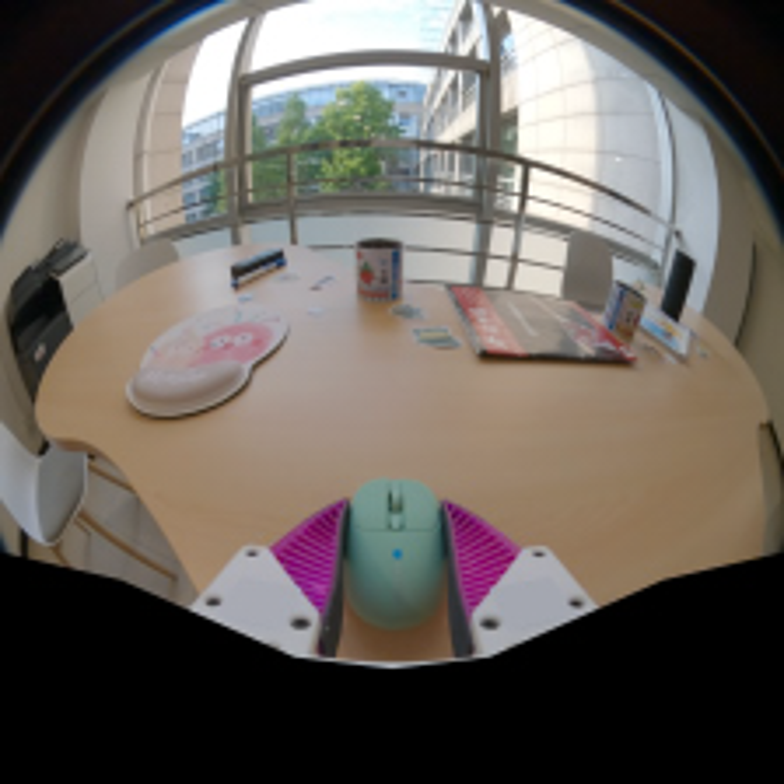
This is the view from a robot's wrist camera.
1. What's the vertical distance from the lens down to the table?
19.5 cm.
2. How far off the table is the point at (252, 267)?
2.2 cm.
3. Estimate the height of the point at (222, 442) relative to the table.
0.0 cm.
